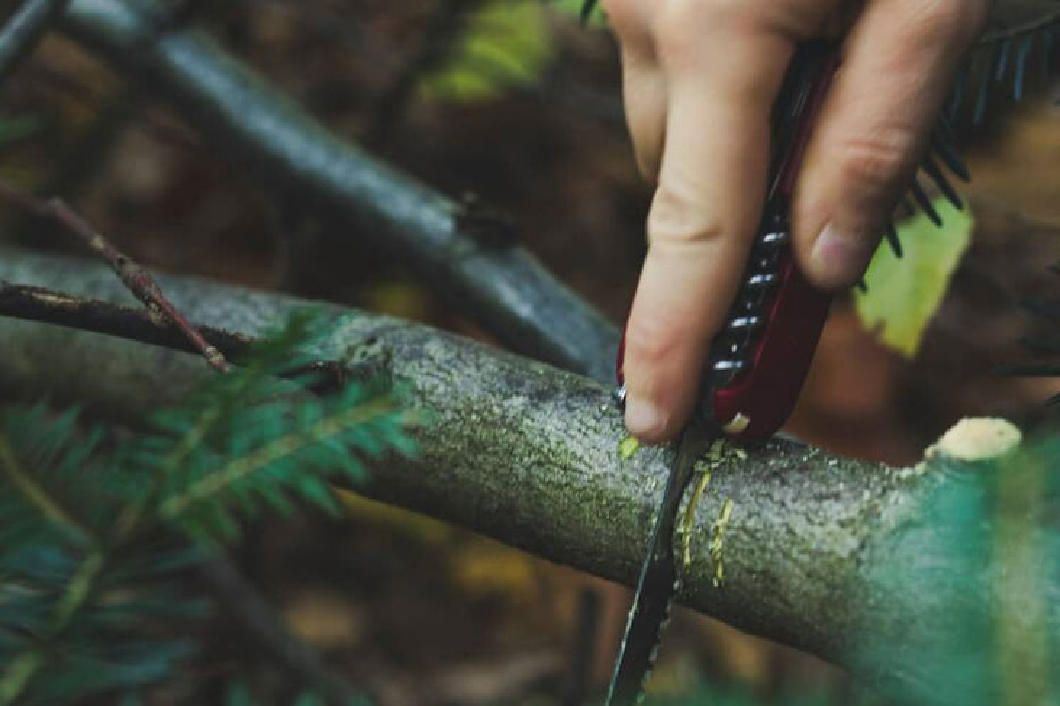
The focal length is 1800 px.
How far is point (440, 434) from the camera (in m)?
0.388
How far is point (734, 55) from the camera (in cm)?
35.8
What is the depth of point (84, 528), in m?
0.268
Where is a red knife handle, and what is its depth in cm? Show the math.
Location: (770, 281)
Edges: (744, 437), (814, 42)
Size in pixels = sqrt((814 - 744)**2 + (437 - 42)**2) = 401 px
Physical size ~ 8.2 cm
Depth = focal length * physical size / size in pixels = 1800 * 8.2 / 401 = 36.8 cm
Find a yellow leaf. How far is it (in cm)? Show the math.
Location: (914, 277)
Edges: (879, 339), (953, 208)
Size in pixels = sqrt((953 - 879)**2 + (339 - 208)**2) = 150 px
Physical size ~ 4.3 cm
Depth = focal length * physical size / size in pixels = 1800 * 4.3 / 150 = 51.6 cm
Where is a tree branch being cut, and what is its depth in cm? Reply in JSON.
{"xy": [471, 441], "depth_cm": 38.4}
